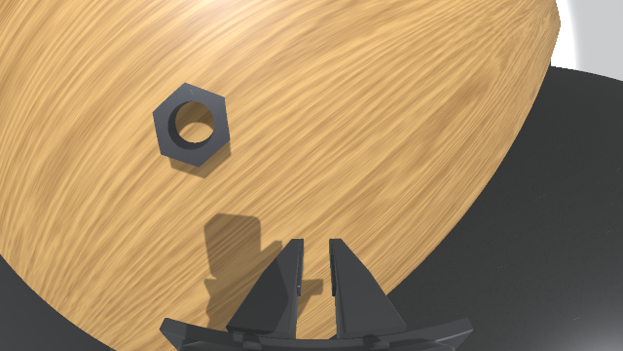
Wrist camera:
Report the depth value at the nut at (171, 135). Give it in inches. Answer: 4.0 in
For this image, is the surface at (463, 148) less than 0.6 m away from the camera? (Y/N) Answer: Y
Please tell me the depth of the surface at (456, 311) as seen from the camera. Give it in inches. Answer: 13.4 in
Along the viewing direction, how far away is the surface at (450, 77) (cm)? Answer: 18.4 cm
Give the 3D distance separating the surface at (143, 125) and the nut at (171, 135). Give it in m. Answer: 0.027 m
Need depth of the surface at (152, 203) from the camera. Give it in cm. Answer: 12.2 cm
